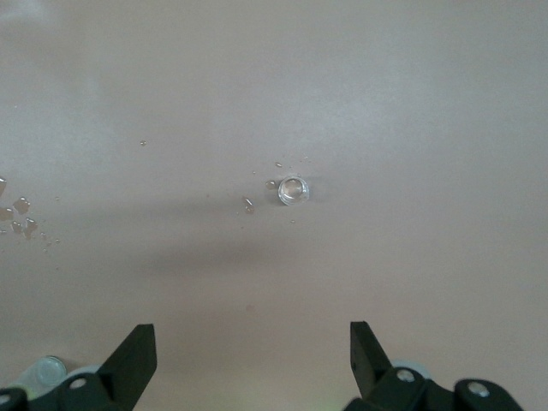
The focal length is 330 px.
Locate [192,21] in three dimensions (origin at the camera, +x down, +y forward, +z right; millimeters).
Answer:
(-326, 579, -148)

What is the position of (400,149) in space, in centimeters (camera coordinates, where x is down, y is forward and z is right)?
(-10.5, 60.3, 22.6)

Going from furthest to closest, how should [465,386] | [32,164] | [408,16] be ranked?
1. [32,164]
2. [408,16]
3. [465,386]

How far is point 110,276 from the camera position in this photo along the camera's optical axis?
2.168ft

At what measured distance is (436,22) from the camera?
56.6 centimetres

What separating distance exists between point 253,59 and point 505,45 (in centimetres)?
43.7

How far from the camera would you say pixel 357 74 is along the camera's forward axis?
0.584 meters

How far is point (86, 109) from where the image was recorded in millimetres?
608

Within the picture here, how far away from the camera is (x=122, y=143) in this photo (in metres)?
0.617

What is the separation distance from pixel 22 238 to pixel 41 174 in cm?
13.8

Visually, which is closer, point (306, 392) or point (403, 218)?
point (403, 218)

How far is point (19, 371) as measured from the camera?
700 millimetres

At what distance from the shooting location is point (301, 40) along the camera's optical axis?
578mm

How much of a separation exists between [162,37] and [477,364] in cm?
87.5

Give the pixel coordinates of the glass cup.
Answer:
(293, 191)

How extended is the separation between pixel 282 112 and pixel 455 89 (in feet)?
1.009

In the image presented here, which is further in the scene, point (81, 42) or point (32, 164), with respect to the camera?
point (32, 164)

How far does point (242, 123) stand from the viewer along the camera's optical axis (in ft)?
1.984
